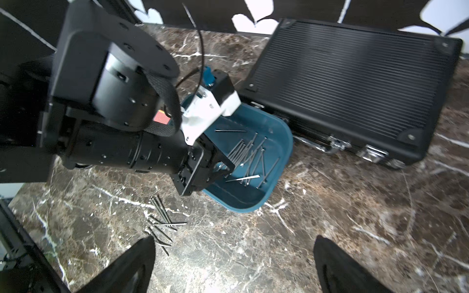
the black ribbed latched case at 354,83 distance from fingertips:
30.6cm
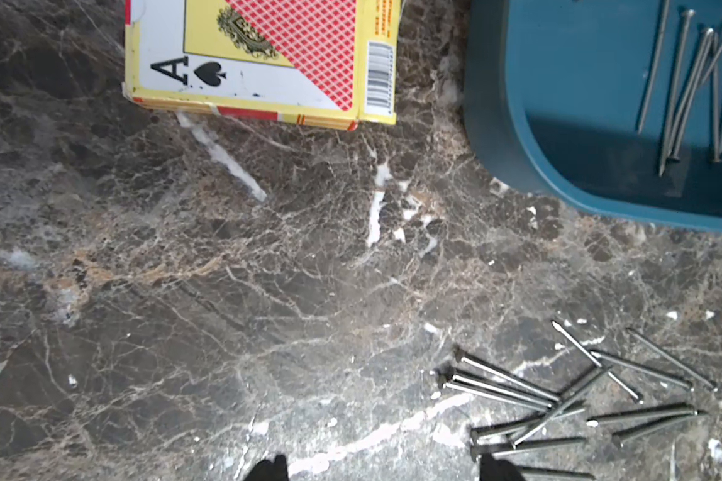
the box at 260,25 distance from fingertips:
16.2cm
